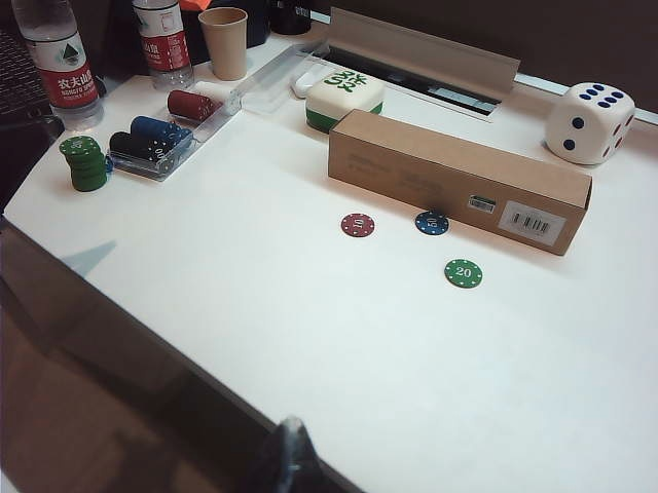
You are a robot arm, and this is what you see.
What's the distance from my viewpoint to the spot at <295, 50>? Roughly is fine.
Approx. 852 mm.

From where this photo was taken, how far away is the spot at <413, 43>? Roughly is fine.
Approx. 820 mm.

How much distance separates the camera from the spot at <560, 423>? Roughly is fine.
Approx. 381 mm.

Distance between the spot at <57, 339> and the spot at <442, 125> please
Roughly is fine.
Approx. 1092 mm.

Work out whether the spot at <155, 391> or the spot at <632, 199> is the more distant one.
The spot at <155, 391>.

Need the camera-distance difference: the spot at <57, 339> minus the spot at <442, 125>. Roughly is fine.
Approx. 504 mm.

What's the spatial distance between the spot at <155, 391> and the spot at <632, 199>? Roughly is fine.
Approx. 1039 mm.

